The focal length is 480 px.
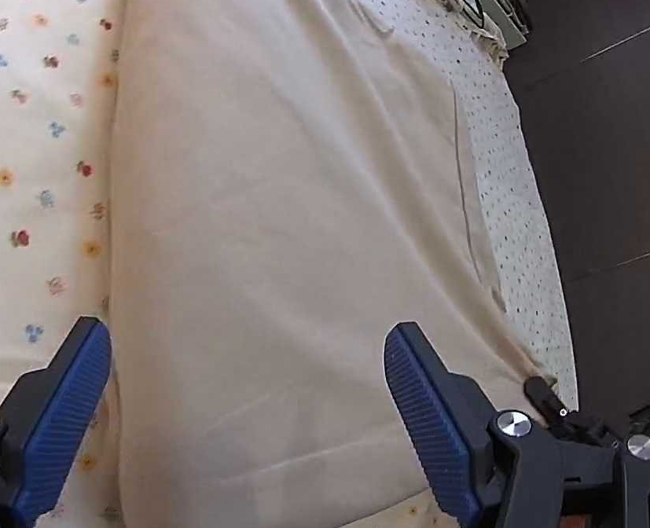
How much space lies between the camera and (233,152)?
0.178 metres

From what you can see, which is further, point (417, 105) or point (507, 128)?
point (507, 128)

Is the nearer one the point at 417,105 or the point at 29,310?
the point at 29,310

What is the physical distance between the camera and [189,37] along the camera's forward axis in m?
0.179

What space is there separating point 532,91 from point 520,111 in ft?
0.287

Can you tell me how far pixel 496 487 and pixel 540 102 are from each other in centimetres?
171.4

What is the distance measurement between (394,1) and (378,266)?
1.265 ft

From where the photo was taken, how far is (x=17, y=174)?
13.3cm

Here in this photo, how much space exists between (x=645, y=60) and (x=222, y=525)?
1736mm

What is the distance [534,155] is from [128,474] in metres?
1.641

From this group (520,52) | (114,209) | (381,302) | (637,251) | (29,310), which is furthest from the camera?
(520,52)

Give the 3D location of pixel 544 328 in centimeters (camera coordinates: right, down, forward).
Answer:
(29.5, 9.2, 60.0)

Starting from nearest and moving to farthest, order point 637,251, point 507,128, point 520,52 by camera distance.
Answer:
point 507,128 → point 637,251 → point 520,52

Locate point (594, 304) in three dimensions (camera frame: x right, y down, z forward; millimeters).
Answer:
(837, 146, 1333)

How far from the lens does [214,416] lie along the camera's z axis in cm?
14.6

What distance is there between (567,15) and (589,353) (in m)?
1.150

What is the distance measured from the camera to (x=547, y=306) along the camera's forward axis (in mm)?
638

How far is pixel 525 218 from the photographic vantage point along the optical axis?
0.645 m

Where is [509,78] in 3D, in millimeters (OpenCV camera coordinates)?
(696, -641, 1591)

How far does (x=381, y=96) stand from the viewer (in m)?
0.308

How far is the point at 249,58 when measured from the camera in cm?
19.9

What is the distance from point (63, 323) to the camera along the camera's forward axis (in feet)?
0.453

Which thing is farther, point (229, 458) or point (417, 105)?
point (417, 105)
